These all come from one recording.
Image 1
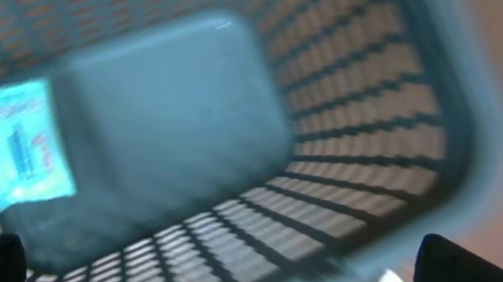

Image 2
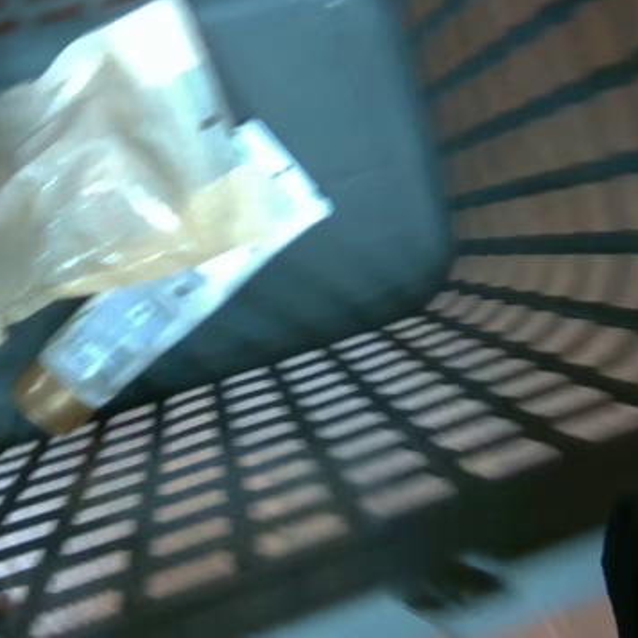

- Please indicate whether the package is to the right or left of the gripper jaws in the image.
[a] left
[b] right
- [a] left
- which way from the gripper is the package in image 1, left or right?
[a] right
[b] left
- [b] left
